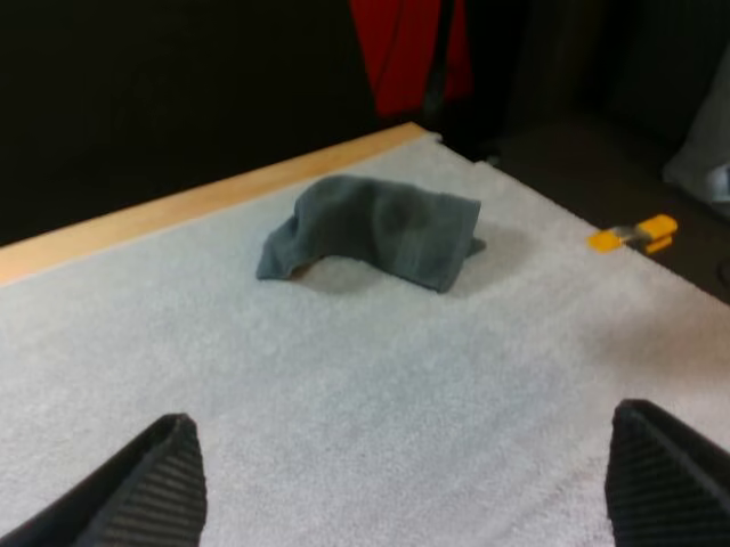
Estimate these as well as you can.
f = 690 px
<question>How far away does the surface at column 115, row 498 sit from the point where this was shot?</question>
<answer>7.7 cm</answer>
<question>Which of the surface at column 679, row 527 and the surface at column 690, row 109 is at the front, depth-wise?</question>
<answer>The surface at column 679, row 527</answer>
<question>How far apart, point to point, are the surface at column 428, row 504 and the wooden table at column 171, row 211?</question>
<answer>42.1 cm</answer>
